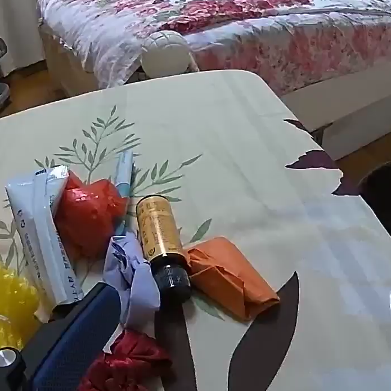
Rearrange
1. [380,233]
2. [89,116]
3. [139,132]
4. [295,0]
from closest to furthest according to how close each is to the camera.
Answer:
[380,233], [139,132], [89,116], [295,0]

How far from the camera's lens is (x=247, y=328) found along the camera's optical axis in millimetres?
170

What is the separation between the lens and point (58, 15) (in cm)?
117.6

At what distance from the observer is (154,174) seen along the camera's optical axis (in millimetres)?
275

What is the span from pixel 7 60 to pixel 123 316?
292.0 cm

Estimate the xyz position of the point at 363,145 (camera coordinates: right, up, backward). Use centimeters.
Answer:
(68.8, 20.8, -129.9)

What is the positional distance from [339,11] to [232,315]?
0.960 metres

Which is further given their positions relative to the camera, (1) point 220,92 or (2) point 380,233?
(1) point 220,92

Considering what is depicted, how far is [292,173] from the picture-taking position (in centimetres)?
26.3

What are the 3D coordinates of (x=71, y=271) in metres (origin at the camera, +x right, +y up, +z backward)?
(-0.066, -0.040, -0.171)

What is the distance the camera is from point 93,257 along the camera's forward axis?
8.47 inches

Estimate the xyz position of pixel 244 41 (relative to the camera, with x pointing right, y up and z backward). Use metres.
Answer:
(0.096, 0.332, -0.688)

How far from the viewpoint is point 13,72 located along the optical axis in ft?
8.164

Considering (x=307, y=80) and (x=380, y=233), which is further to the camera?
(x=307, y=80)

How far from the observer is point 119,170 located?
0.853 ft

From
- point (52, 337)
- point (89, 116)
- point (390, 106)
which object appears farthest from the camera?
point (390, 106)

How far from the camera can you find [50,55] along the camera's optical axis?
6.319 feet

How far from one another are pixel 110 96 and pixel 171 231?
0.260m

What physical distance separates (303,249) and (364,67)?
3.293 ft

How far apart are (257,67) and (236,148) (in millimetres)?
531

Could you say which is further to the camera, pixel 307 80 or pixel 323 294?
pixel 307 80

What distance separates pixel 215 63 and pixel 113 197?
547 millimetres

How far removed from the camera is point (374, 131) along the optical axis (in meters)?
1.291
